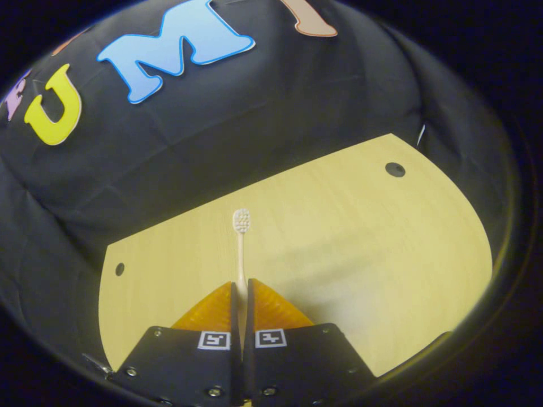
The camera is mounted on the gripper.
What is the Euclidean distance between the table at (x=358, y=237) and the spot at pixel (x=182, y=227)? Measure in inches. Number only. 15.9
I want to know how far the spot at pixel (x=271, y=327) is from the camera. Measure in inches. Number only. 3.0
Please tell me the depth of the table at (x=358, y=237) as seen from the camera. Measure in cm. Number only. 30.9
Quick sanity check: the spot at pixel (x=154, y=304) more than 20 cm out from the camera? Yep
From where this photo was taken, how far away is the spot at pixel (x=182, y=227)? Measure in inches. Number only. 16.9
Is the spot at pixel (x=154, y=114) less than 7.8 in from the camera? Nope
